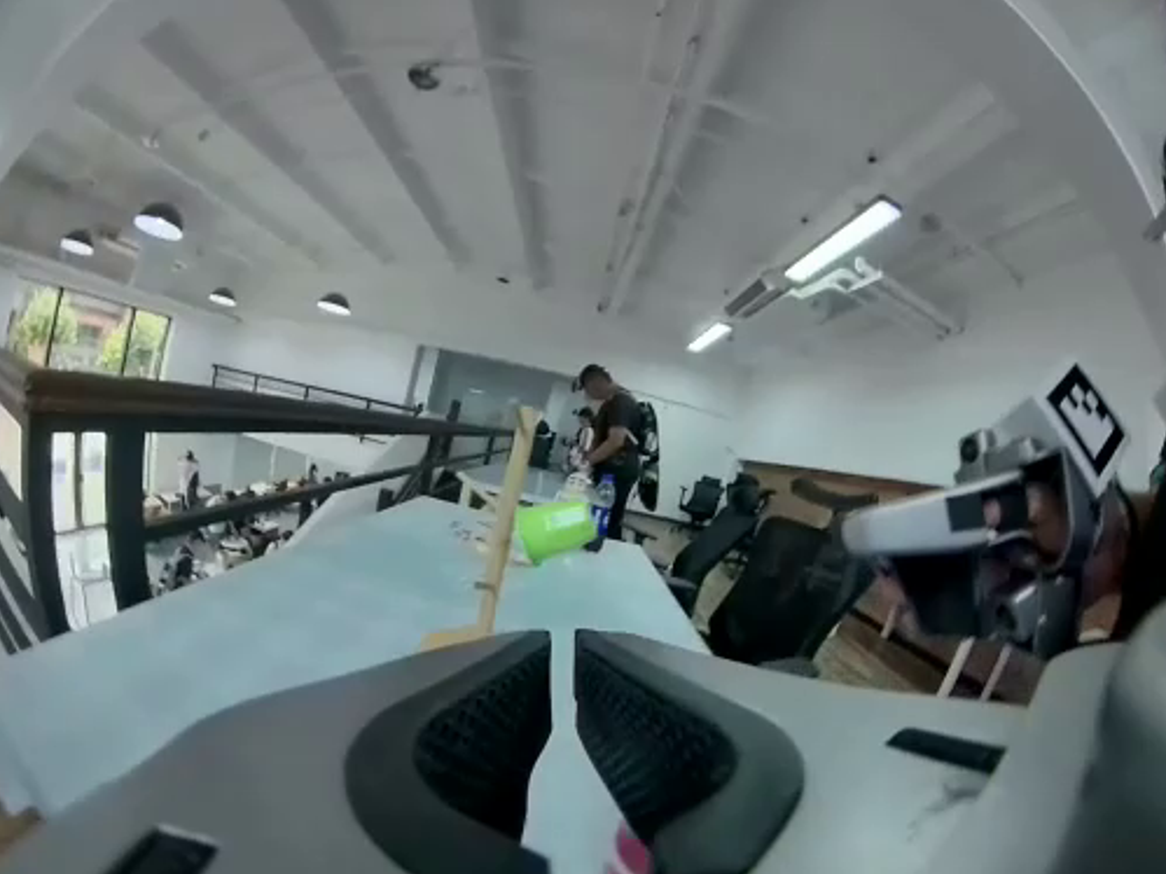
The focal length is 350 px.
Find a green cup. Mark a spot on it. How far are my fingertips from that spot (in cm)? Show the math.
Where the fingertips would meet: pixel (589, 617), depth ≈ 11.0 cm
Green cup: pixel (552, 529), depth ≈ 38.2 cm
Ahead = object depth - fingertip depth = 38.2 - 11.0 = 27.2 cm
Right of the fingertips ≈ -2.2 cm
Down from the fingertips ≈ 2.8 cm
Total distance = sqrt(ahead^2 + right^2 + down^2) = sqrt(27.2^2 + (-2.2)^2 + 2.8^2) = 27.4 cm
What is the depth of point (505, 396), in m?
5.952
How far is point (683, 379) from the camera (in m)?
5.849
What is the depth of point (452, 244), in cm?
509.7
